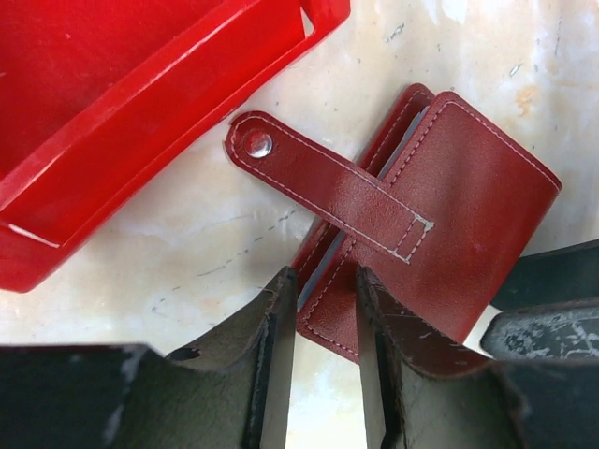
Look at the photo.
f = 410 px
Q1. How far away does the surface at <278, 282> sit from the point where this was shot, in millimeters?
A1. Roughly 124 millimeters.

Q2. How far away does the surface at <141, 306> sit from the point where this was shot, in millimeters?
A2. Roughly 143 millimeters.

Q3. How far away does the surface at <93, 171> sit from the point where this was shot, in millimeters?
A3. Roughly 99 millimeters.

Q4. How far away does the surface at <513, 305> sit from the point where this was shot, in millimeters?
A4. Roughly 172 millimeters.

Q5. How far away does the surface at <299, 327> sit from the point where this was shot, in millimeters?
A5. Roughly 145 millimeters.

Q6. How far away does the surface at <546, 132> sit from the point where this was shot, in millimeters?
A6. Roughly 185 millimeters.

